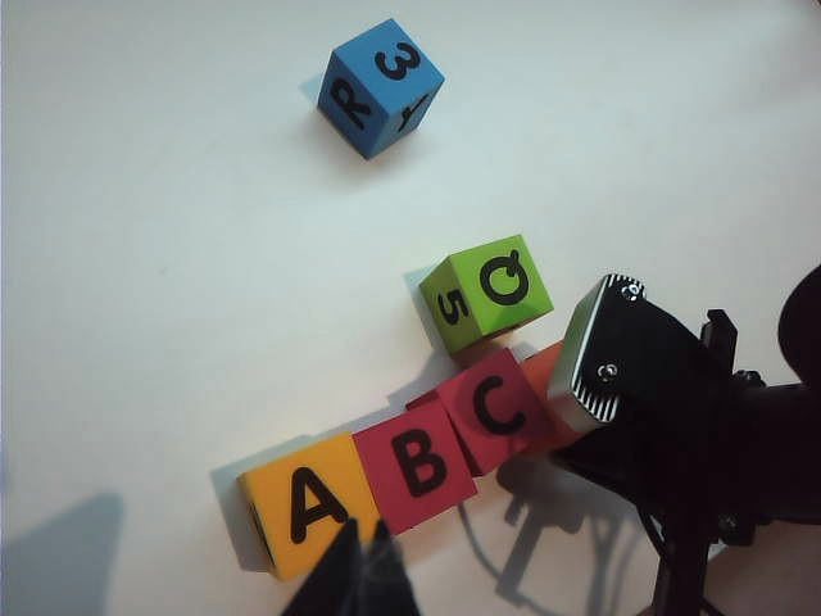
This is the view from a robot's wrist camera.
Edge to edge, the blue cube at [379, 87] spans 0.073 m.
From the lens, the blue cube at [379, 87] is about 0.341 m away.
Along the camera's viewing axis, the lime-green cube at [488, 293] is 0.327 m out.
